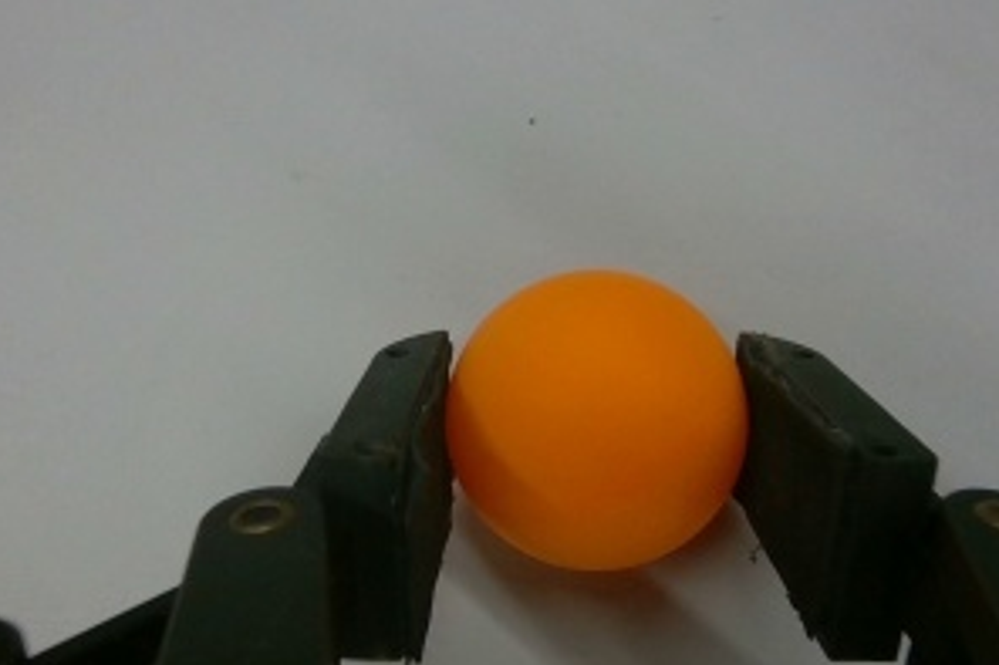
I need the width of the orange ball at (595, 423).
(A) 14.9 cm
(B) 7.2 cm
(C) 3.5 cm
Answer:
C
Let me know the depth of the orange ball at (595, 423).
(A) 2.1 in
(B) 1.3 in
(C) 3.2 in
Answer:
C
